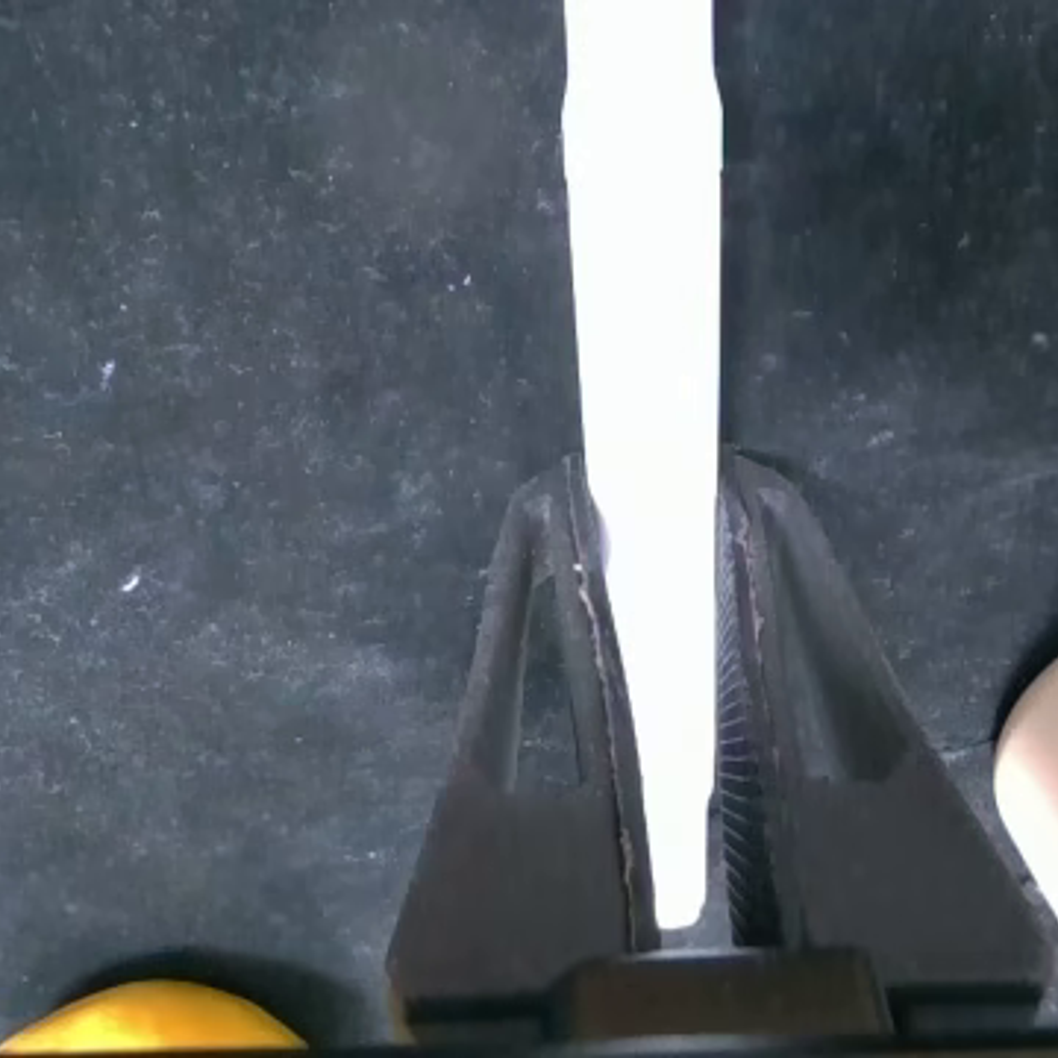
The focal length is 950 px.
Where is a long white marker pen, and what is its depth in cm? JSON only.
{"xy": [642, 239], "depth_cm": 9.7}
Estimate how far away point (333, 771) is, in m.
0.147
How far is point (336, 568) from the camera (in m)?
0.128
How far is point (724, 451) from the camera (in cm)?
11.9
